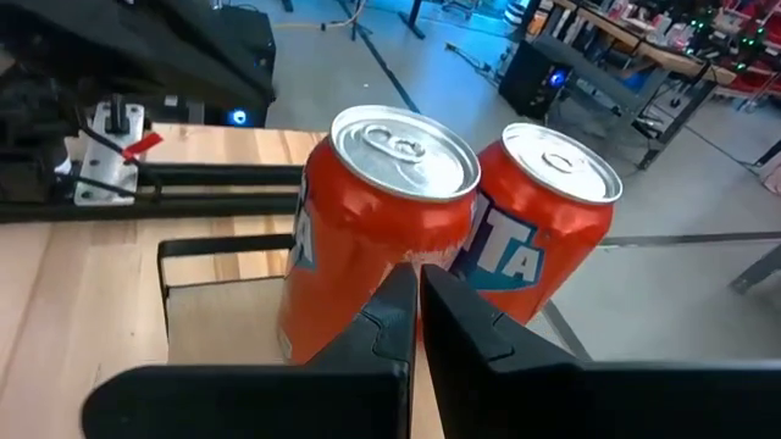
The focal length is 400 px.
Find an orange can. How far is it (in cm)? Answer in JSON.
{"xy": [392, 170], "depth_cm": 12.9}
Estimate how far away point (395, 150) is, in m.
0.137
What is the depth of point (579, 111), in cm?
339.8
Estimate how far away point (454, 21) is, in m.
4.709
